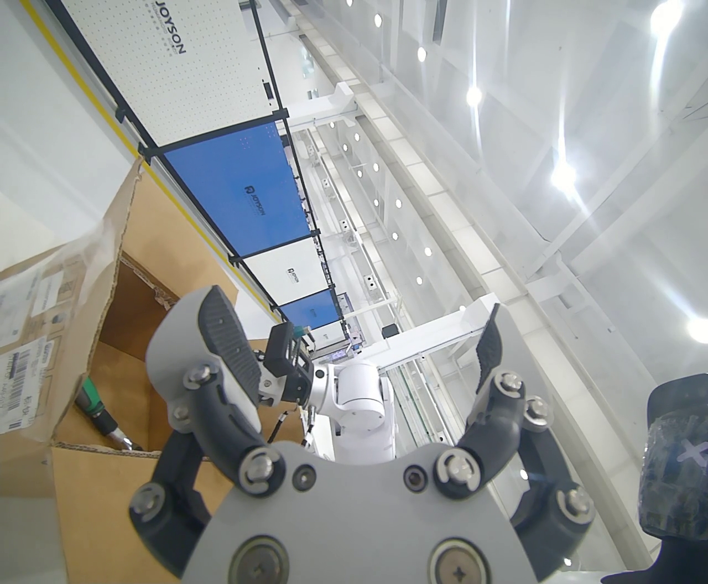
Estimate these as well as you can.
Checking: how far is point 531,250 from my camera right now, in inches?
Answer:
About 211.6 inches
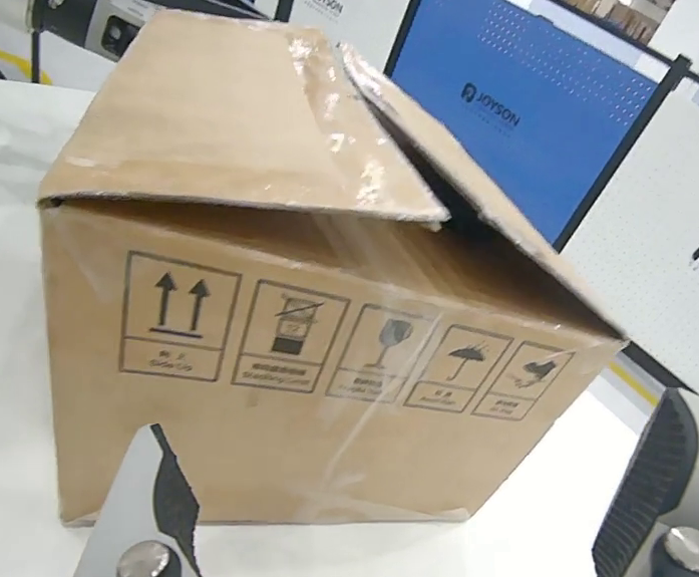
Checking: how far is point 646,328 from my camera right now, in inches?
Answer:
About 87.4 inches
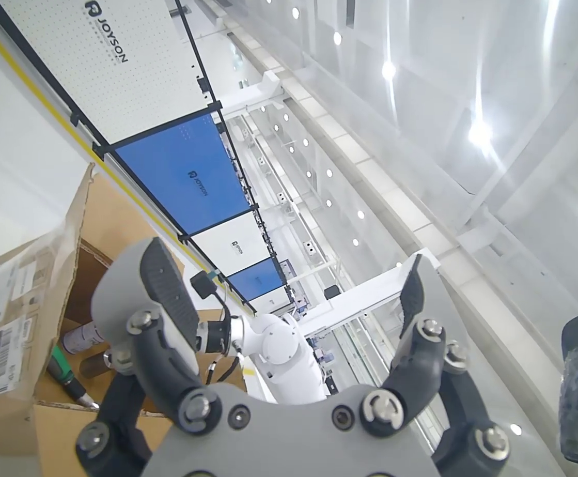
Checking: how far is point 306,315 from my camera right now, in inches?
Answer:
About 267.2 inches
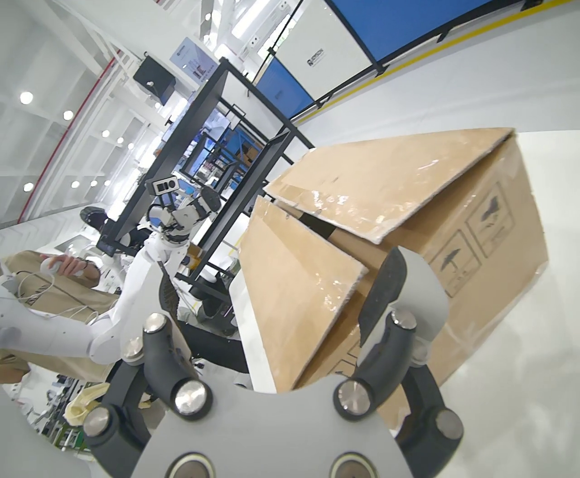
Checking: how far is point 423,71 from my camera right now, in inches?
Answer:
About 70.1 inches
